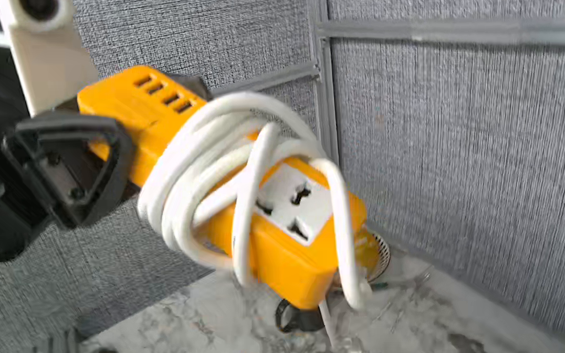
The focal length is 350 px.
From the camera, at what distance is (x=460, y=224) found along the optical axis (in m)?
0.754

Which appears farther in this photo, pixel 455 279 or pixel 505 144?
pixel 455 279

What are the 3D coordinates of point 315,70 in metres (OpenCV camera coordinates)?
(0.087, -0.262, 0.923)

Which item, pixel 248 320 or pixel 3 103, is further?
pixel 248 320

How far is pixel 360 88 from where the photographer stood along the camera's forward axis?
877 mm

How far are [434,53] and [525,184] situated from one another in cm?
27.7

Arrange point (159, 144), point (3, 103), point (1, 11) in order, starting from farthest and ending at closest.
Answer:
point (3, 103)
point (1, 11)
point (159, 144)

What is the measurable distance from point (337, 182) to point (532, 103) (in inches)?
22.41

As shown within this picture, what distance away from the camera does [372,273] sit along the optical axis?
76.8cm

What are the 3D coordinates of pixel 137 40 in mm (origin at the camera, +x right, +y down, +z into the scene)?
(-288, -254, 700)

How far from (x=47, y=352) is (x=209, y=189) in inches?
31.83

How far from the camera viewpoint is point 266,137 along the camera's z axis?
14.9 cm

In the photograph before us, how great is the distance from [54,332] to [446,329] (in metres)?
0.803

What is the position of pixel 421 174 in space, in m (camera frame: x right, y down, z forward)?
(0.320, -0.005, 0.804)

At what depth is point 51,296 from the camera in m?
0.750

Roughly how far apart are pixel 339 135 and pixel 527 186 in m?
0.497

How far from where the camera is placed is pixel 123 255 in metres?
0.809

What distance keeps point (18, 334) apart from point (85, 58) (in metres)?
0.749

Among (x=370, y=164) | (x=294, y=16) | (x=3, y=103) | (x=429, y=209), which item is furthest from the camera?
(x=370, y=164)

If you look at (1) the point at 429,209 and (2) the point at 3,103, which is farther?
(1) the point at 429,209

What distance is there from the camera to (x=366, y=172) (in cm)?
96.1

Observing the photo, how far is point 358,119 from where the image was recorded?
0.919 metres

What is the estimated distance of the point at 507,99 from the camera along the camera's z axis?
589 millimetres
